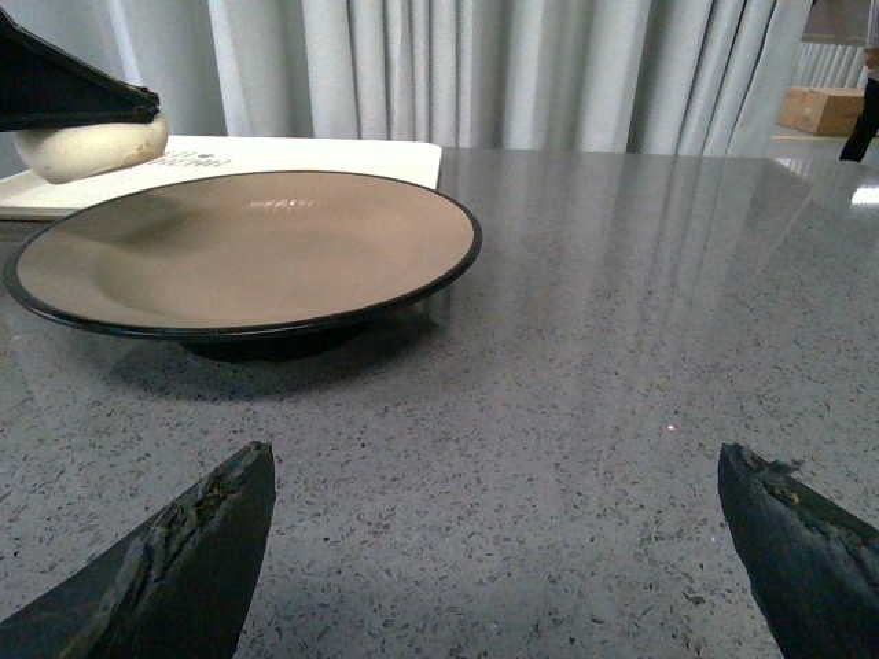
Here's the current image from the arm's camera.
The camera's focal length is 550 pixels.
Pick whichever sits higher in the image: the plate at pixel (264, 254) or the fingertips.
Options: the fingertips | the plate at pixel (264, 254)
the plate at pixel (264, 254)
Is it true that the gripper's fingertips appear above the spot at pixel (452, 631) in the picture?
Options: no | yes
yes
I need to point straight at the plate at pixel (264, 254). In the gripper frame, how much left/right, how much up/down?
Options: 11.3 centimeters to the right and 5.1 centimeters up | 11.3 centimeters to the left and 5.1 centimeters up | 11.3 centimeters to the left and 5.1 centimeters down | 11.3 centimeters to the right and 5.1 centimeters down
11.3 centimeters to the left and 5.1 centimeters down
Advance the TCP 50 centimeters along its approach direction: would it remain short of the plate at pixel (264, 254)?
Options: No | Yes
No
